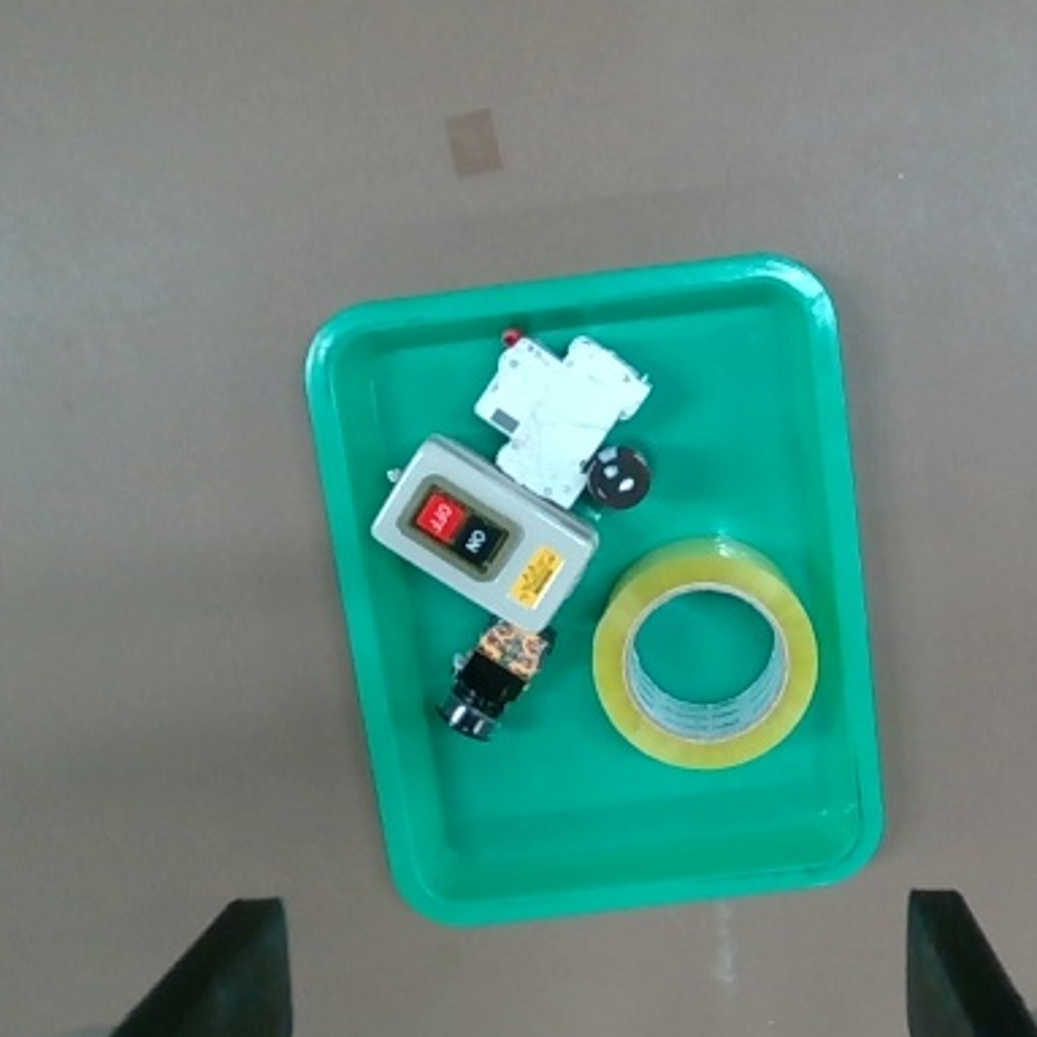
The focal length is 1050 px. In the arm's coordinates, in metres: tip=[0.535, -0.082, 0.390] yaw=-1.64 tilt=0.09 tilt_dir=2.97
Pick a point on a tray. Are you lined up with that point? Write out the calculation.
Tray: at (610, 873)
Where the gripper would land: (657, 501)
Error right in the image ≈ -0.029 m
Error up in the image ≈ -0.202 m
Image right, in the arm's axes = (cos(yaw), sin(yaw)) = (cos(-1.64), sin(-1.64)) = (-0.069, -0.998)
Image up, in the arm's axes = (-sin(yaw), cos(yaw)) = (0.998, -0.069)
Move = error right * image right + error up * image up = -0.029 * (-0.069, -0.998) + (-0.202) * (0.998, -0.069) = (-0.200, 0.043) m
Goal = tip + move = (0.535, -0.082) + (-0.200, 0.043) = (0.335, -0.039) m
Length of the move = sqrt((-0.200)^2 + 0.043^2) = 0.205 m
Lined up (within 0.02 m)? 0.205 >= 0.02, so no
